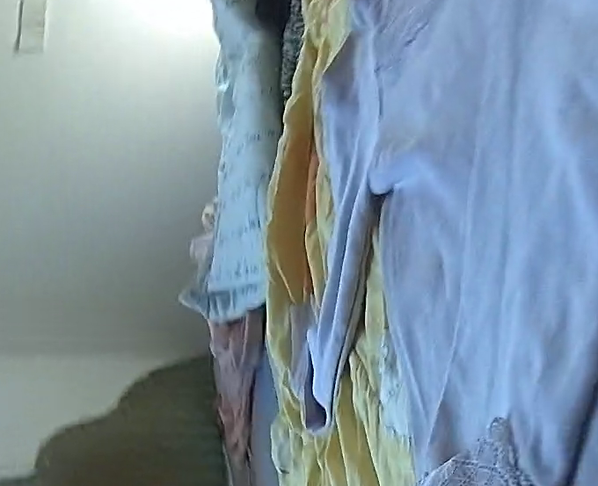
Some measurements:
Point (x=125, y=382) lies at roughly 89 inches from the camera.
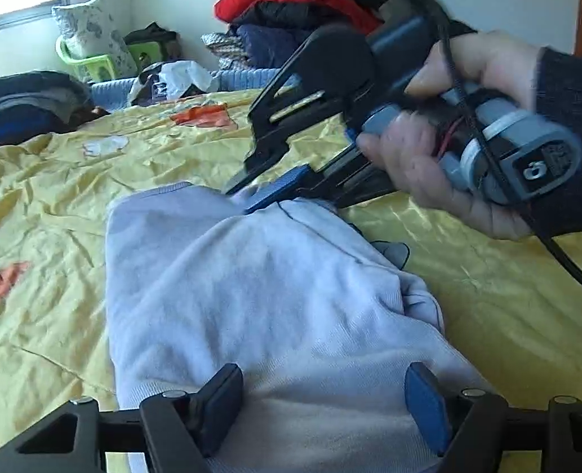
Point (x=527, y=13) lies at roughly 65 inches from the camera.
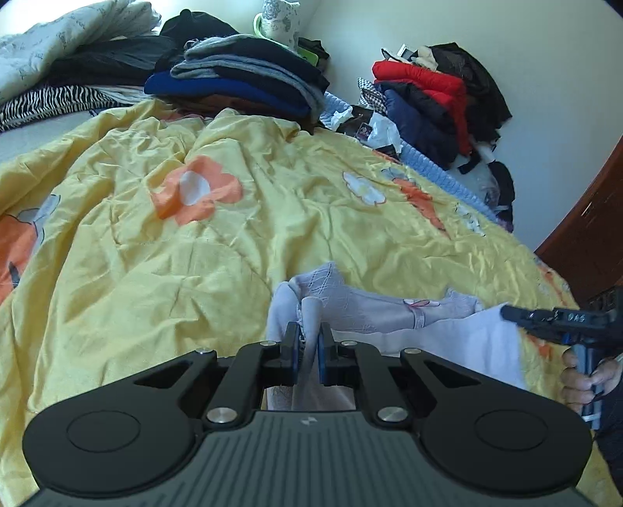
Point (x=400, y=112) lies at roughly 49 inches from the camera.
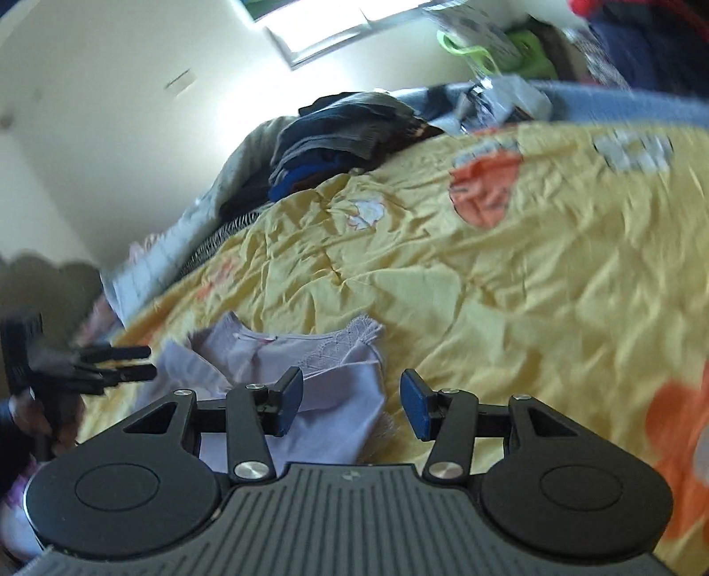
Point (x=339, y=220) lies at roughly 16 inches from the camera.
